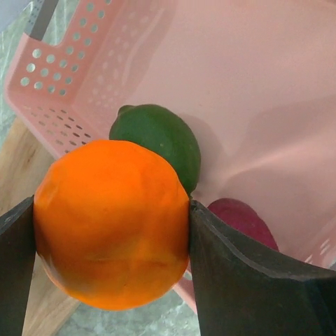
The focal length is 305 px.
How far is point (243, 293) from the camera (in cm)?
7.8
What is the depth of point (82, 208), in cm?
11.6
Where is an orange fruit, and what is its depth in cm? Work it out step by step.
Position in the image: (108, 189)
Edge pixels: (111, 141), (111, 309)
Apparent size = 309 - 141 = 168 px
Physical size ≈ 7.0 cm
Depth = focal length · physical size / apparent size = 305 · 7.0 / 168 = 12.7 cm
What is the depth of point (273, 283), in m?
0.061
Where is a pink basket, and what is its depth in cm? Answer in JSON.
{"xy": [34, 77], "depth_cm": 29.5}
